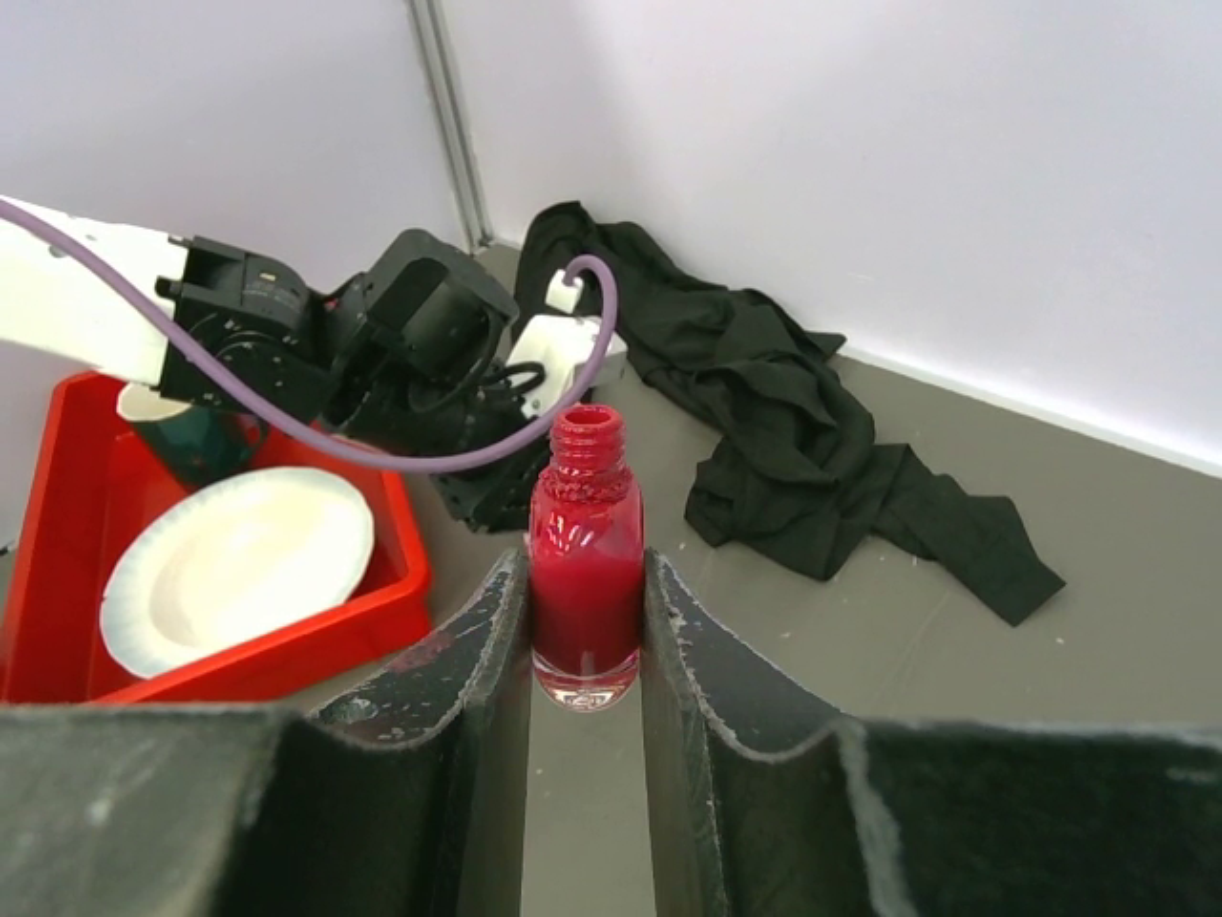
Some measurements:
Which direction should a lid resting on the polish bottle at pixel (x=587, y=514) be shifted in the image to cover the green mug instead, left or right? Left
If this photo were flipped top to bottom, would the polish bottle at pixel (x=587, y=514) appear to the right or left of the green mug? Right
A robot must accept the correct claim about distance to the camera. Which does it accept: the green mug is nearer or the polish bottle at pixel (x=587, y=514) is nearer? The polish bottle is nearer
